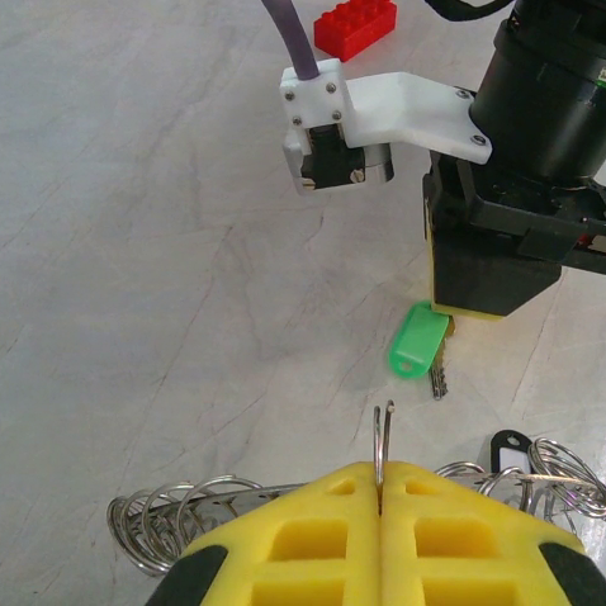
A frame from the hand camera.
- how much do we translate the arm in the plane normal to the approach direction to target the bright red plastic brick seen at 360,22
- Left 0.5 inches and up 3.9 inches
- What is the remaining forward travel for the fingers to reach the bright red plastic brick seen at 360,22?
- 14.1 inches
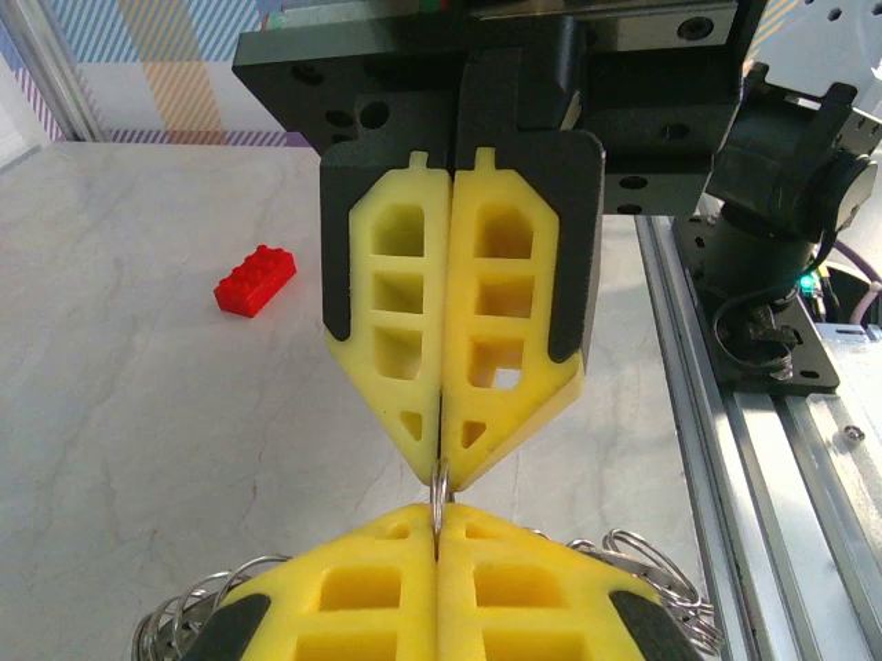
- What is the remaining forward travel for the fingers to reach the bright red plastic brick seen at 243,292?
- 12.1 inches
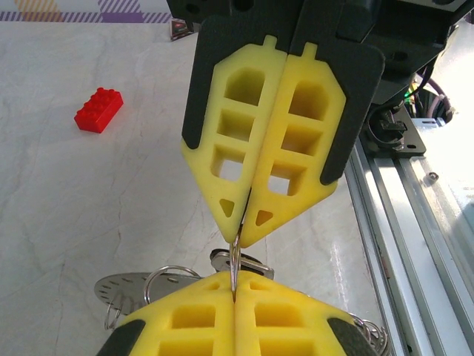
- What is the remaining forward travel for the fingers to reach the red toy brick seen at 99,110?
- 11.8 inches
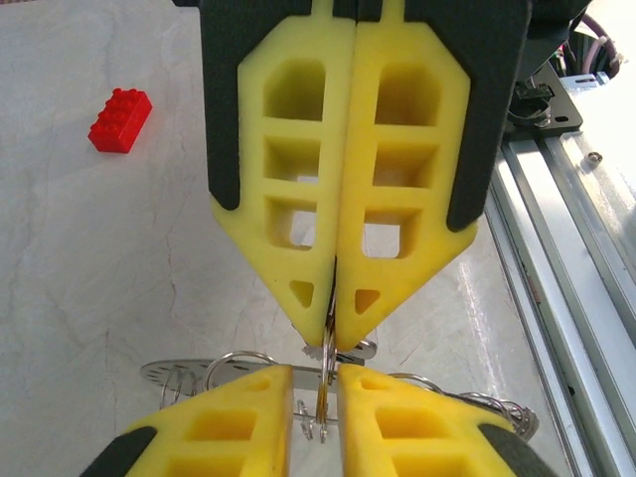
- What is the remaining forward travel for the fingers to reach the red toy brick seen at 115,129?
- 11.2 inches
